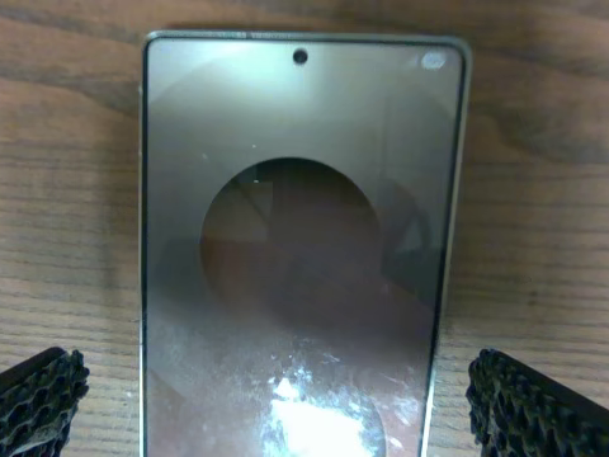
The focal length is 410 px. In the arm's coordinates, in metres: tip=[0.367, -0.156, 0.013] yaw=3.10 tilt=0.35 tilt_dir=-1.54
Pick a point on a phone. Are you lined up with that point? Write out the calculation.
Phone: pixel (305, 122)
Spot straight below the gripper: (274, 352)
Gap right in the picture ≈ 0.008 m
Gap up in the picture ≈ 0.058 m
Picture right, in the arm's axes = (cos(yaw), sin(yaw)) = (cos(3.10), sin(3.10)) = (-0.999, 0.042)
Picture up, in the arm's axes = (-sin(yaw), cos(yaw)) = (-0.042, -0.999)
Move = gap right × picture right + gap up × picture up = 0.008 × (-0.999, 0.042) + 0.058 × (-0.042, -0.999) = (-0.010, -0.058) m
New position = tip + move = (0.367, -0.156) + (-0.010, -0.058) = (0.357, -0.214) m
Distance to move = √((-0.010)² + (-0.058)²) = 0.059 m
Lined up (within 0.02 m)? 0.059 ≥ 0.02, so no
